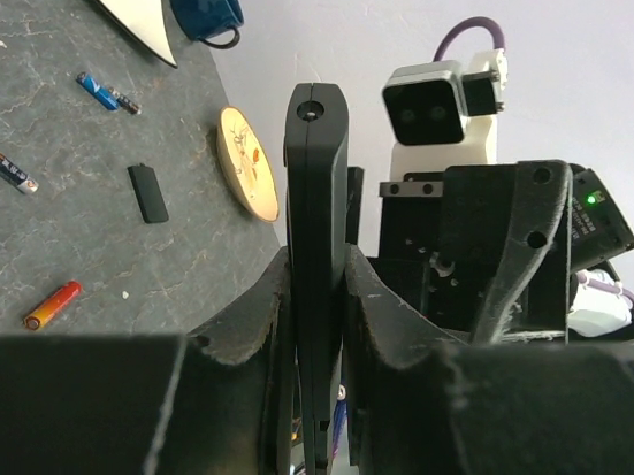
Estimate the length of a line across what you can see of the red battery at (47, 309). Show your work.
Real span ≈ 4.1 cm
Edge pixels: (26, 328), (78, 284)
Span in pixels = √((78 - 26)² + (328 - 284)²) = 68 px
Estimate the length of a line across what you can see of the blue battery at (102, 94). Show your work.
Real span ≈ 4.3 cm
Edge pixels: (80, 74), (117, 108)
Span in pixels = √((117 - 80)² + (108 - 74)²) = 50 px
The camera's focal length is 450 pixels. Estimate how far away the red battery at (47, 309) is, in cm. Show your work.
Depth = focal length · real span / span in pixels = 450 · 4.1 / 68 = 27.1 cm
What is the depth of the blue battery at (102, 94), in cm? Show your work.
Depth = focal length · real span / span in pixels = 450 · 4.3 / 50 = 38.7 cm
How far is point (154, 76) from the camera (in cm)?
54.6
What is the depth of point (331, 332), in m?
0.119
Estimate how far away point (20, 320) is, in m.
0.257
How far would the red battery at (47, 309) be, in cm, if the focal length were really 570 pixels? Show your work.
Depth = focal length · real span / span in pixels = 570 · 4.1 / 68 = 34.4 cm
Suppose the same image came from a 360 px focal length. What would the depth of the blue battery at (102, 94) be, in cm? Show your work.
Depth = focal length · real span / span in pixels = 360 · 4.3 / 50 = 31.0 cm
